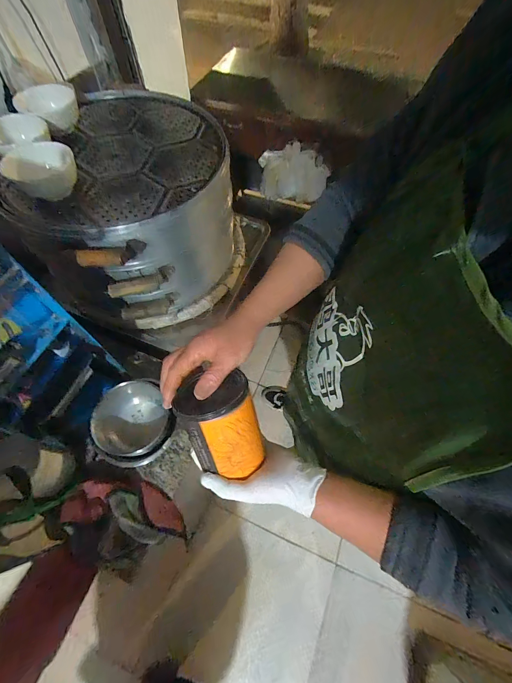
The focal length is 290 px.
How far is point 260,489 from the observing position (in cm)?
38.7

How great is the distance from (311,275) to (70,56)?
107.8cm

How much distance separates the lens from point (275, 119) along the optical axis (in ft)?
4.78

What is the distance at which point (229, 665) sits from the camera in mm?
1095

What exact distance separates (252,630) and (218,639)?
138 mm

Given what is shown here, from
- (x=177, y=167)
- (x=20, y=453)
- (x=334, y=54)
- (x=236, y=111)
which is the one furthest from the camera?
(x=236, y=111)

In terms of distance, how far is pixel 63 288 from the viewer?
69.2 cm

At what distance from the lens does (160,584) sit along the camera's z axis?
1238 mm

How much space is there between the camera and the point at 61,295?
27.51 inches

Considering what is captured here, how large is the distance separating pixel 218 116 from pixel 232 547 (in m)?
2.04

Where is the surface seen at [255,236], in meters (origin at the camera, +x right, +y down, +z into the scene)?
(-0.004, -0.412, 1.134)

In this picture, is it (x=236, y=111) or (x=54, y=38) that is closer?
(x=54, y=38)

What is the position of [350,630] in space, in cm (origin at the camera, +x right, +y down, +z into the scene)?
(38.3, 117.5, 117.0)

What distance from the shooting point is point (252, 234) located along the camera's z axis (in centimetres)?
112.7

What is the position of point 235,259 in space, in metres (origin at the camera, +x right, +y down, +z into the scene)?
(-0.070, -0.277, 0.971)

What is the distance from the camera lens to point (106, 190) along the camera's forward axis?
61.9 centimetres

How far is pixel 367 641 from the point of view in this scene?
114.3 cm

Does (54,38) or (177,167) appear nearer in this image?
(177,167)

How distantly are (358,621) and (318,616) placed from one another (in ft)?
0.53

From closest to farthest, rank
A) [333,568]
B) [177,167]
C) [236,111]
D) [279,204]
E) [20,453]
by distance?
[20,453] < [177,167] < [333,568] < [236,111] < [279,204]

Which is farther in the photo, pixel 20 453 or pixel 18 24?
pixel 18 24

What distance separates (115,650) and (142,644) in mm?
102

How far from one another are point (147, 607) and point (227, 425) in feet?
4.49
